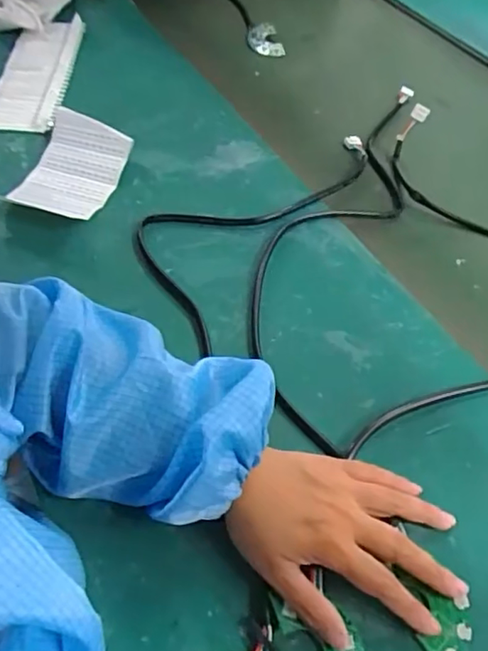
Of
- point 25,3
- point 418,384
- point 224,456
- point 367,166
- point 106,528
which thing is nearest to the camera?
point 224,456

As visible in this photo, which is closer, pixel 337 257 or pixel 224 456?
pixel 224 456

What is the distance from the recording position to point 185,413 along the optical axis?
1.165 ft

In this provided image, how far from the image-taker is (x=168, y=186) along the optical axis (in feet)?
1.867

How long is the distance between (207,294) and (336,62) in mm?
494

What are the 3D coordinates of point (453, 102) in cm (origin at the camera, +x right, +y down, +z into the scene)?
(29.4, -31.2, 79.1)

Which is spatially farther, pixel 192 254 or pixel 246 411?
pixel 192 254

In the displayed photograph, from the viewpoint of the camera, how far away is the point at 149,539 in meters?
0.373

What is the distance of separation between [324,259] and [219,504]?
0.857 feet

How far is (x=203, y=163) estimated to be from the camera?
1.961 feet

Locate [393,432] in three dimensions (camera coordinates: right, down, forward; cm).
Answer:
(11.0, 7.9, 42.8)

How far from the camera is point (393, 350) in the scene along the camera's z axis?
0.473 m

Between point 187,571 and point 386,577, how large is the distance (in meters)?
0.121

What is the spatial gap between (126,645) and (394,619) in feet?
0.525

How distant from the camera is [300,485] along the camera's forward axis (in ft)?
1.179

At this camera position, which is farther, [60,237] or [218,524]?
[60,237]

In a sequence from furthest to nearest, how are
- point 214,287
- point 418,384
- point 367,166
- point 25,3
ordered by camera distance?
1. point 25,3
2. point 367,166
3. point 214,287
4. point 418,384

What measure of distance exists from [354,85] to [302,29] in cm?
12.3

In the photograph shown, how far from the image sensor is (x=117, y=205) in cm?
55.7

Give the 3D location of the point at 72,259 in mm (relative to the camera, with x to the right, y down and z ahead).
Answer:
(-156, -60, 505)

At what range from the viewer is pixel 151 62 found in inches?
28.03

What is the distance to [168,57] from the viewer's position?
0.701m

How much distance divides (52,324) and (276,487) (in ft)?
0.572
